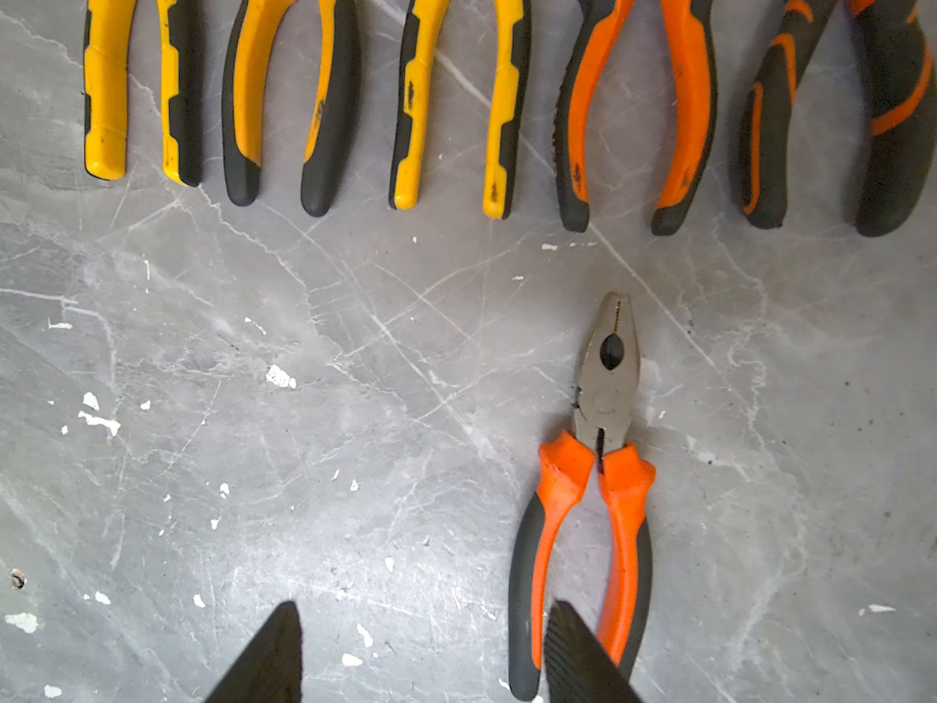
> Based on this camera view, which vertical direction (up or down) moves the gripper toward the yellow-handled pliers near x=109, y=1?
up
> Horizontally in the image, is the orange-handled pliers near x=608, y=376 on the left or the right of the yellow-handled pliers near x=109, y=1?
right
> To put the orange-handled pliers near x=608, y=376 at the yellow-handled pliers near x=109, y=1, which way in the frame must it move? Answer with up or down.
up
